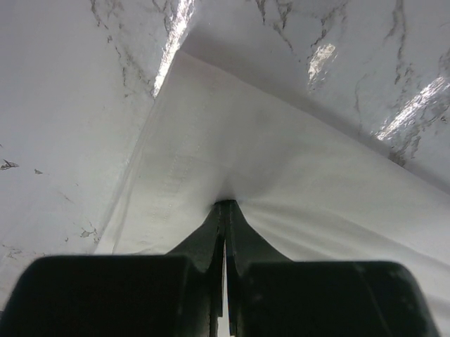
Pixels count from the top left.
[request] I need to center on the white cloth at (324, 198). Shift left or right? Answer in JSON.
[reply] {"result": "right"}
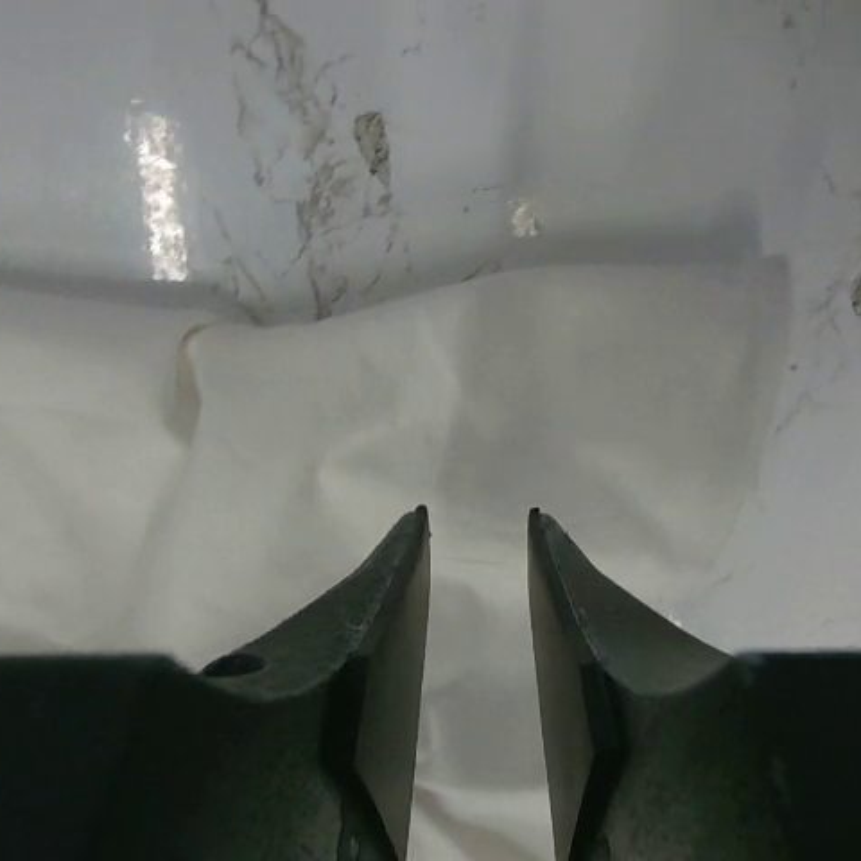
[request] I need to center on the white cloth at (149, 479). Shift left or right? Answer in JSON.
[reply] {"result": "left"}
